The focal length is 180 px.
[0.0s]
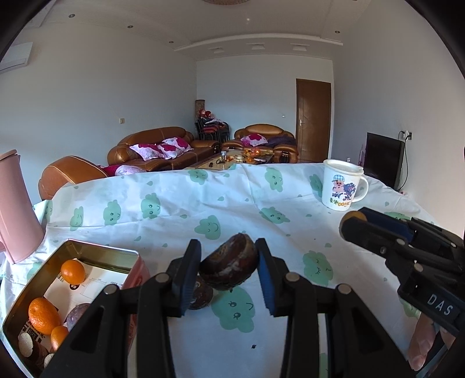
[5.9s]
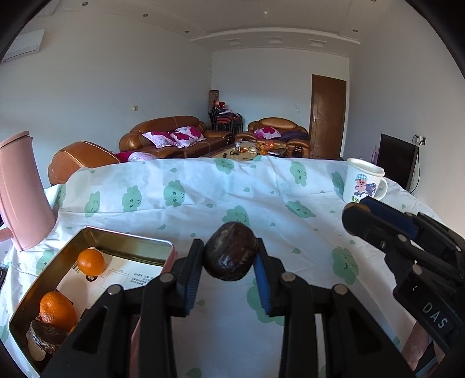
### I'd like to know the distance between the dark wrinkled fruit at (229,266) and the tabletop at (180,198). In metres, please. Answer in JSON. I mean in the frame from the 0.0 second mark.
{"value_m": 0.292}

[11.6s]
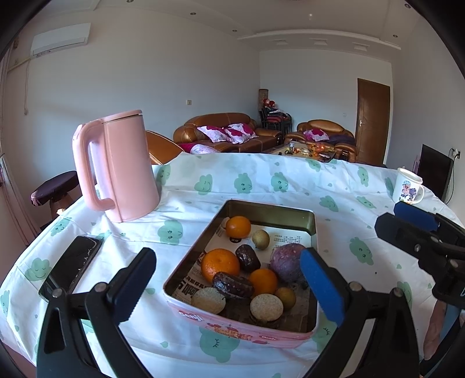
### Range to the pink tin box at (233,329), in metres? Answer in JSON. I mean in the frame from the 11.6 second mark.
{"value_m": 0.127}

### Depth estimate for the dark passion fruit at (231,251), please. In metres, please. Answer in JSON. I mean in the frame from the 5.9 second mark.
{"value_m": 0.096}

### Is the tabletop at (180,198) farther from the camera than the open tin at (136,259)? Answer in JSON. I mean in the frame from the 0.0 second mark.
{"value": true}

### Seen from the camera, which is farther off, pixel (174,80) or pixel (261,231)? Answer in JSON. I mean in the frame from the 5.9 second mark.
{"value": "pixel (174,80)"}

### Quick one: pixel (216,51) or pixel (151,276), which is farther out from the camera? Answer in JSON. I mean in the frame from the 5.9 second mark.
{"value": "pixel (216,51)"}

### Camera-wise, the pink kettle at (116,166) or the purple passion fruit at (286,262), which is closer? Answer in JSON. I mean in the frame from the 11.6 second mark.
{"value": "purple passion fruit"}

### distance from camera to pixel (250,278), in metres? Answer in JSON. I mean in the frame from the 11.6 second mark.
{"value_m": 0.185}

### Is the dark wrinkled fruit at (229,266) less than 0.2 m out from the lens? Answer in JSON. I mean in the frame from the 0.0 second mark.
{"value": true}

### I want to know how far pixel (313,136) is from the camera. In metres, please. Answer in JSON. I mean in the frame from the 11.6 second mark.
{"value_m": 3.131}

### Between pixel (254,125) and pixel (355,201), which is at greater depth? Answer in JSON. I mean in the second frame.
{"value": "pixel (254,125)"}

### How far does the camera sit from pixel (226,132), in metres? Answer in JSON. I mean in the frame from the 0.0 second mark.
{"value_m": 4.194}

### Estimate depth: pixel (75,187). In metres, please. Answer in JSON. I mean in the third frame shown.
{"value_m": 1.218}

